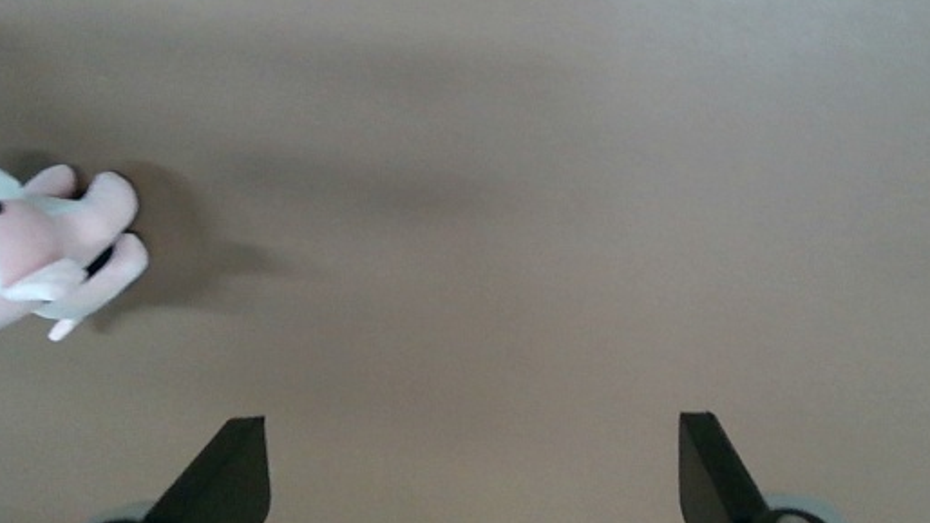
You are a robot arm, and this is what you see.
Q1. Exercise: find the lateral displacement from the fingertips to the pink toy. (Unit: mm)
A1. 307 left

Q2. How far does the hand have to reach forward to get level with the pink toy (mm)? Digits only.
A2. 282

